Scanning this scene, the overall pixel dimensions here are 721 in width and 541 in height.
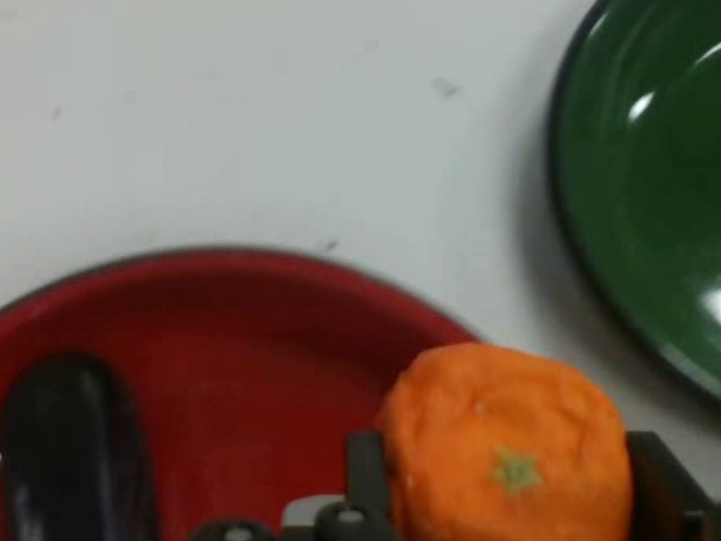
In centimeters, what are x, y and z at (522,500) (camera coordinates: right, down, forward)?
(2.6, 3.7, 15.4)

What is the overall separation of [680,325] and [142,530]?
0.573ft

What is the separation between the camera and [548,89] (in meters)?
0.37

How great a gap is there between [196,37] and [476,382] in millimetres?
266

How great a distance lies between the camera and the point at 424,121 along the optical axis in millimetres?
367

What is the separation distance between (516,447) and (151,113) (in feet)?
0.86

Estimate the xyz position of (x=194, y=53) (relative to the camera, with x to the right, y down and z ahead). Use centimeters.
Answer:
(-6.7, -8.8, 39.3)

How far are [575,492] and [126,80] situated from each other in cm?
29.1

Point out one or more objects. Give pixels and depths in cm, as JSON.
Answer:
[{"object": "orange fruit", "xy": [508, 474], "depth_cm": 15.7}, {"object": "dark purple eggplant", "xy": [78, 514], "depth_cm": 26.9}]

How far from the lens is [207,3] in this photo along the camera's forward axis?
40.4cm

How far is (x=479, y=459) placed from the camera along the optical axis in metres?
0.16

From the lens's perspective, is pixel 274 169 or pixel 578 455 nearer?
pixel 578 455

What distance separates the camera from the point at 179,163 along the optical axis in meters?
0.37

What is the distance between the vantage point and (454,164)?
35.7 centimetres

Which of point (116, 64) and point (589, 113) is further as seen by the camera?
point (116, 64)

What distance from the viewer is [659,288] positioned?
1.027 feet

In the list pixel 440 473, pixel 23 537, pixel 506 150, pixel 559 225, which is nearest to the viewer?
pixel 440 473

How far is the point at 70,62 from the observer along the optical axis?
15.67 inches
